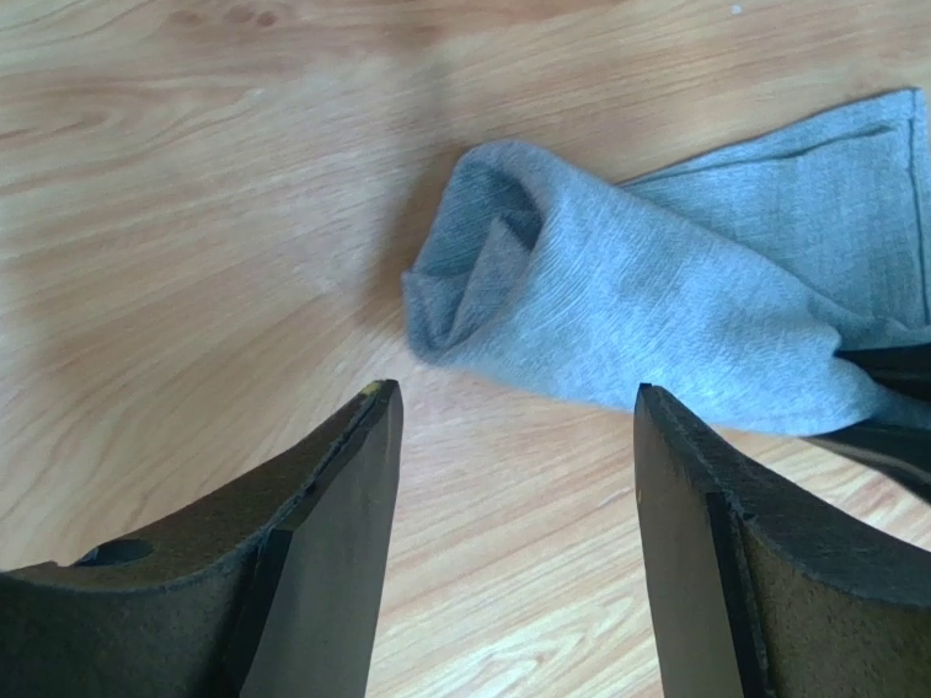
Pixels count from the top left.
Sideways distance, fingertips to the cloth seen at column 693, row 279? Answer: 4.5 centimetres to the right.
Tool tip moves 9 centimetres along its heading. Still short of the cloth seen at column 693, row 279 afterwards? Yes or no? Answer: No.
